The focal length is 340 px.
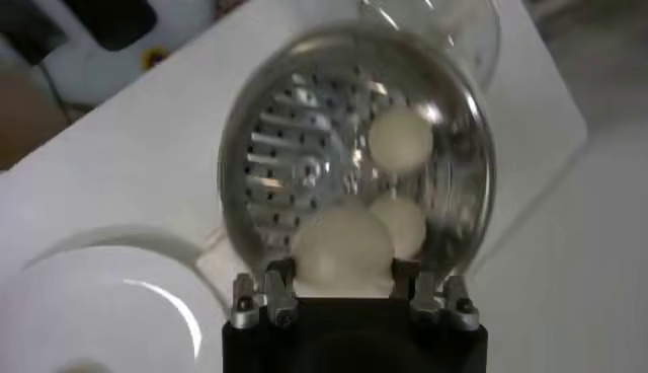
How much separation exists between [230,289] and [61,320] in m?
0.21

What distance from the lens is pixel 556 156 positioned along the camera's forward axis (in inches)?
27.59

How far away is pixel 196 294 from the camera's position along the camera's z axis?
0.47 meters

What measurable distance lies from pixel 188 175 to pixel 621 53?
3.829ft

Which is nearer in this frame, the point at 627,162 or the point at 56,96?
the point at 627,162

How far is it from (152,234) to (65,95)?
65.8 cm

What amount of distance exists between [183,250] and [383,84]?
354 millimetres

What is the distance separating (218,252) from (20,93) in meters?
0.99

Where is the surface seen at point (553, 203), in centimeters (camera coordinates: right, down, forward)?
(44.5, 2.5, 65.7)

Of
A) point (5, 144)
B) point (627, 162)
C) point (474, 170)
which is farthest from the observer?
point (5, 144)

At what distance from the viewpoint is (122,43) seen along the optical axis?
0.88 m

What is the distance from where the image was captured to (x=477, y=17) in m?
0.62

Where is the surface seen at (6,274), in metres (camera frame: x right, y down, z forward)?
(-0.396, 0.103, 0.412)

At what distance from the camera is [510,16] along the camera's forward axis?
0.65 meters

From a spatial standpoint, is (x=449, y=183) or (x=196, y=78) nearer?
(x=449, y=183)

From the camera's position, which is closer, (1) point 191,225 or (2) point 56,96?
(1) point 191,225

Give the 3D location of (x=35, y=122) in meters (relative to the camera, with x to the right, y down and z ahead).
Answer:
(-0.889, -0.208, 1.014)

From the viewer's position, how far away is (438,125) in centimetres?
41.8

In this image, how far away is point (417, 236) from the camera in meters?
0.38

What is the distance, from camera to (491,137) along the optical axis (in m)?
0.37

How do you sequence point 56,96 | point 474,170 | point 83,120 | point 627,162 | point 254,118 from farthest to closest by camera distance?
point 56,96
point 627,162
point 83,120
point 474,170
point 254,118

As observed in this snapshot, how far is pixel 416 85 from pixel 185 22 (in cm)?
80.6

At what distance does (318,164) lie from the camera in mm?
378
